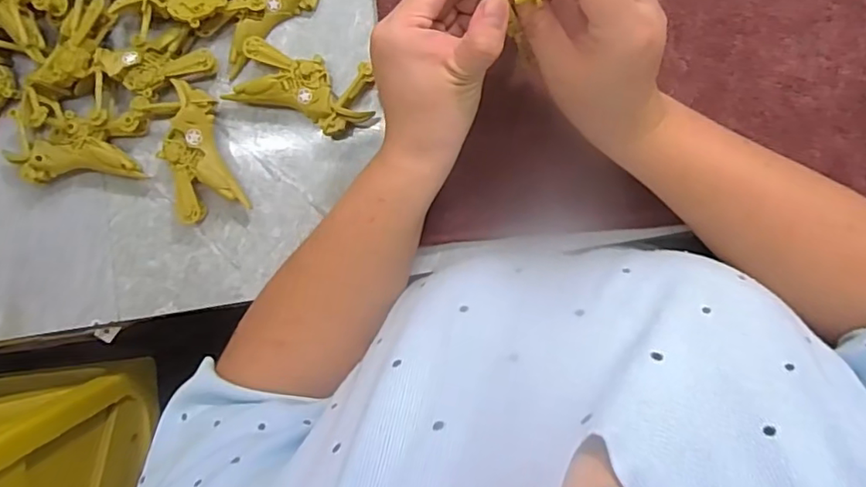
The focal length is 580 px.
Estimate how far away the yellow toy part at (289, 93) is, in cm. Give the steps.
Endpoints: (234, 86), (373, 117)
Physical size: about 10.3 cm
Size in pixels = sqrt((373 - 234)^2 + (117 - 86)^2) = 142 px
Distance = focal length * physical size / size in pixels = 580 * 10.3 / 142 = 42.1 cm
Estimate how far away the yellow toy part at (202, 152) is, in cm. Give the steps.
Endpoints: (172, 81), (248, 208)
Physical size: about 10.7 cm
Size in pixels = sqrt((248 - 172)^2 + (208 - 81)^2) = 148 px
Distance = focal length * physical size / size in pixels = 580 * 10.7 / 148 = 41.9 cm
